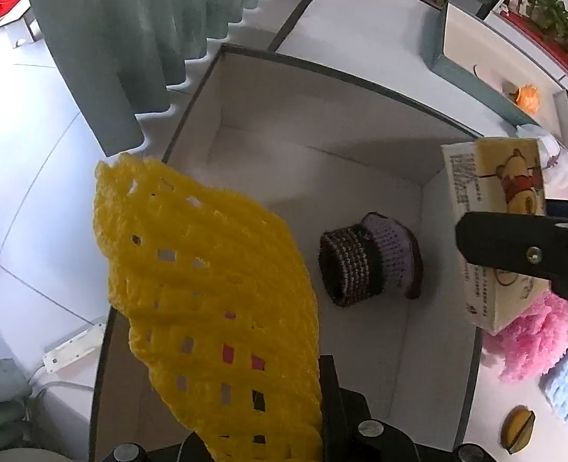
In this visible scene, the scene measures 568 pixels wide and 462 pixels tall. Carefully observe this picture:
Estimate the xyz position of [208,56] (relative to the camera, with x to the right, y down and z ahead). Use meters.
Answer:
(-0.268, -0.626, 1.011)

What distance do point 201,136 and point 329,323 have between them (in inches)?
6.74

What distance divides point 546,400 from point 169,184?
1.392 ft

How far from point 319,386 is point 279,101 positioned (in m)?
0.211

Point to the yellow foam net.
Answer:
(214, 312)

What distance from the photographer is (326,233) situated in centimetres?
22.6

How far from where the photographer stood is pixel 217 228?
0.076m

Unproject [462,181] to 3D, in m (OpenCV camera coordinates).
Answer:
(0.062, -0.020, 0.102)

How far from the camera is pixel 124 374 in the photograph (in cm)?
15.3

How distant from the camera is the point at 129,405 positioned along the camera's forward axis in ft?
0.548

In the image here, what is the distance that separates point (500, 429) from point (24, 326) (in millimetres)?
1047

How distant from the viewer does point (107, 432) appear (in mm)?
130

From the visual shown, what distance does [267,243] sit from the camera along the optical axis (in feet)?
0.303

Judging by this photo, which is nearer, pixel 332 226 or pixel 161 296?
pixel 161 296

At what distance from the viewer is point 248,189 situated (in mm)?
266

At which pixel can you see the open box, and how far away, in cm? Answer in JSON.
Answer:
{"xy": [439, 174], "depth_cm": 25.8}

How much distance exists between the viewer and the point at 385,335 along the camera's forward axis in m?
0.245

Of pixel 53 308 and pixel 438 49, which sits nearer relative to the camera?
pixel 438 49
